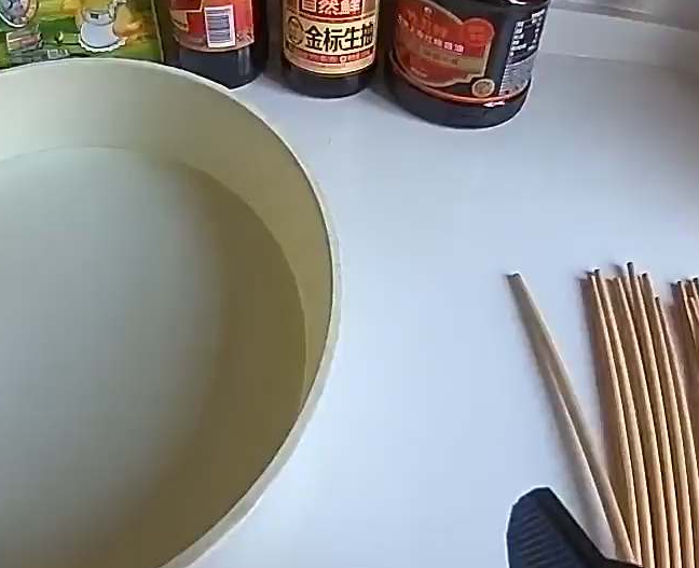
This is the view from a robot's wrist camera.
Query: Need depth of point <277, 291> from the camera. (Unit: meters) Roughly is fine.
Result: 0.31 m.
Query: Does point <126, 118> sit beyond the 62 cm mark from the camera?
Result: No.
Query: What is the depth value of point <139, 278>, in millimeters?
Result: That's 312 mm.
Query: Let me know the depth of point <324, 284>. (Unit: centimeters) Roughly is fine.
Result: It's about 27 cm away.
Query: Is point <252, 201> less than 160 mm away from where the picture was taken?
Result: No.
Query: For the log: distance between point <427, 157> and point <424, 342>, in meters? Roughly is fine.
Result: Looks like 0.13 m.
